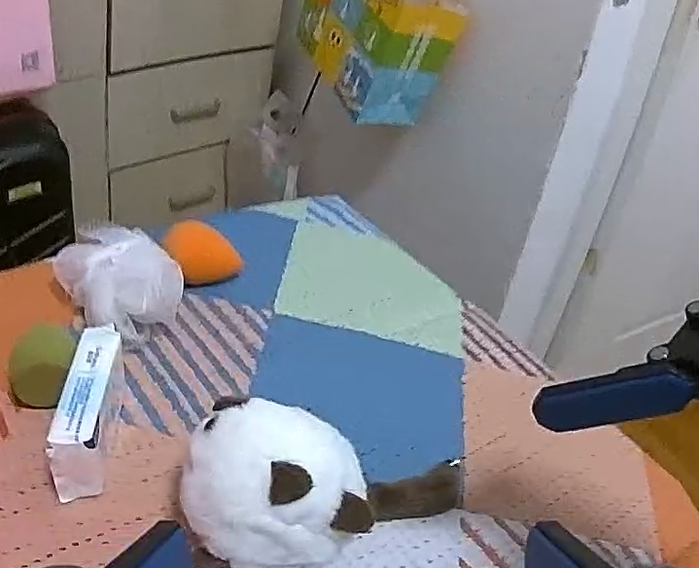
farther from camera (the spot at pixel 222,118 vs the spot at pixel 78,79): The spot at pixel 222,118.
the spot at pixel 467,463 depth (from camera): 387 mm.
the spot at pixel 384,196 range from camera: 1225 mm.
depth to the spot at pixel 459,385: 440 mm.
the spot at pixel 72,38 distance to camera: 1062 mm.
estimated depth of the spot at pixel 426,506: 357 mm.
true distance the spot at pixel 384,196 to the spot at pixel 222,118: 377 mm.
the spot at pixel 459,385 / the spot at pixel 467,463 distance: 64 mm.
